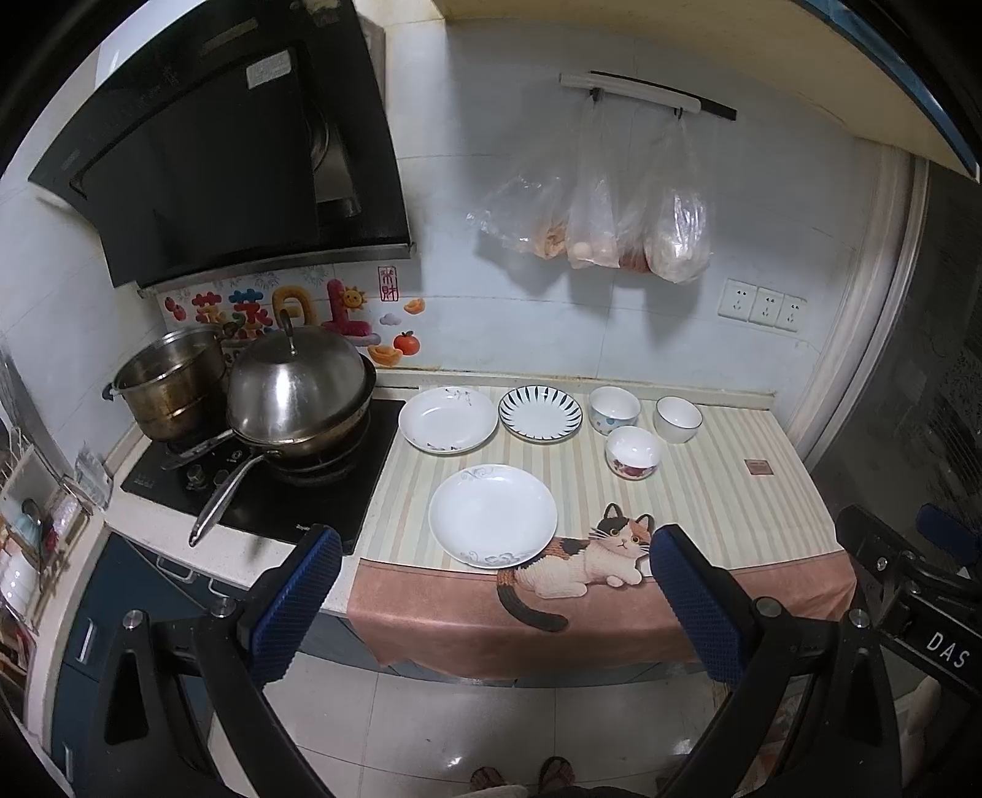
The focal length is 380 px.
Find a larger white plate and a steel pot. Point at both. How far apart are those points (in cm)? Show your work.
Larger white plate: pixel (492, 516), depth ≈ 63.4 cm
Steel pot: pixel (172, 389), depth ≈ 56.2 cm
Difference across the image ≈ 69.6 cm
Depth difference = 63.4 - 56.2 = 7.2 cm
Total distance = √(difference across the image² + depth difference²) = √(69.6² + 7.2²) = 70.0 cm
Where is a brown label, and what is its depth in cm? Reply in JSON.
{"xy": [758, 466], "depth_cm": 71.9}
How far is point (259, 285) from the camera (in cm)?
75.6
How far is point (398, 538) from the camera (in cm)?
59.7
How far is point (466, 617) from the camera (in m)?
0.49
